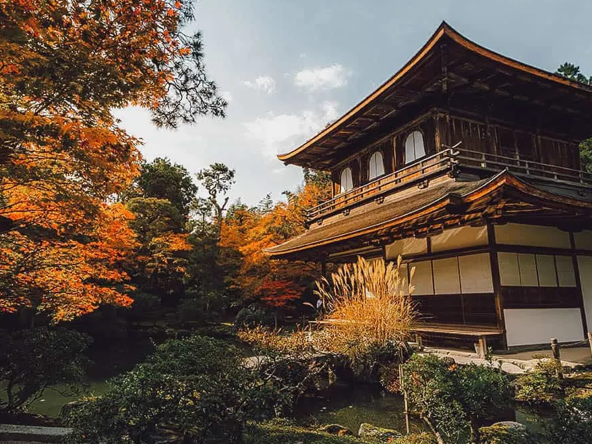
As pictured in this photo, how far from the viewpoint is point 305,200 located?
18839 millimetres

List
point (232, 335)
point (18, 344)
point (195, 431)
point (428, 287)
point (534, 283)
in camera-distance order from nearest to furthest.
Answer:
point (195, 431)
point (18, 344)
point (534, 283)
point (428, 287)
point (232, 335)

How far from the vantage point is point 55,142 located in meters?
3.32

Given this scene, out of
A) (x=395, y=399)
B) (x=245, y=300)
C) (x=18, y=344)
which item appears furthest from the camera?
(x=245, y=300)

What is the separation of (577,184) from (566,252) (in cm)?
243

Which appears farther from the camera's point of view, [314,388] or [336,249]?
[336,249]

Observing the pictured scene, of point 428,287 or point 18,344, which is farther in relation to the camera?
point 428,287

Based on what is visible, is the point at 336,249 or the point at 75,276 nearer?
the point at 75,276

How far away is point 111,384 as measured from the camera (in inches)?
99.7

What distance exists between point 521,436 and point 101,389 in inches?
307

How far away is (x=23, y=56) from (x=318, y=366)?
503 centimetres

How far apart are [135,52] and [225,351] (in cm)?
304

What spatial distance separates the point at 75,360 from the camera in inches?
182

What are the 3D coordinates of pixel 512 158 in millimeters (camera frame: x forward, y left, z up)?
(8107, -4656, 1383)

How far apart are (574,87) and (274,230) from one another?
12.3 m

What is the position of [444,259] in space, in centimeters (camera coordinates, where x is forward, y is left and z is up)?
(766, -298, -73)

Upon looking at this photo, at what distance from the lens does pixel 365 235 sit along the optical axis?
7665mm

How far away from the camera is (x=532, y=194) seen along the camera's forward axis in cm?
540

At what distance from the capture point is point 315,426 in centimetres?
428

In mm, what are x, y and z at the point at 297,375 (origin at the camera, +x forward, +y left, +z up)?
(5487, -30, -2133)

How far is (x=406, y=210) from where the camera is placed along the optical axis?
6.88 meters

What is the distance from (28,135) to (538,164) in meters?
8.95

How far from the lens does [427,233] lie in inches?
291
